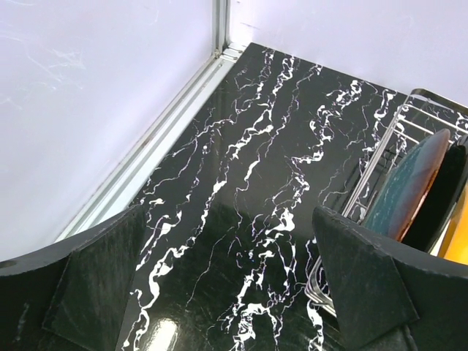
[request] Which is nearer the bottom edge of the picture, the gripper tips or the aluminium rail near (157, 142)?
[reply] The gripper tips.
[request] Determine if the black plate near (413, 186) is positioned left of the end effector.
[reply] Nope.
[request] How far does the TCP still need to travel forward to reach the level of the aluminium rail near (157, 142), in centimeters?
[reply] About 31.0 cm.
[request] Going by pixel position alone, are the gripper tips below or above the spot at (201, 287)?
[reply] Above.
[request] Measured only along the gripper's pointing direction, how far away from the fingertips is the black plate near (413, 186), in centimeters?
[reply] About 7.7 cm.
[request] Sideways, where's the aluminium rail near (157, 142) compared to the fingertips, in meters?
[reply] Left: 0.144 m.
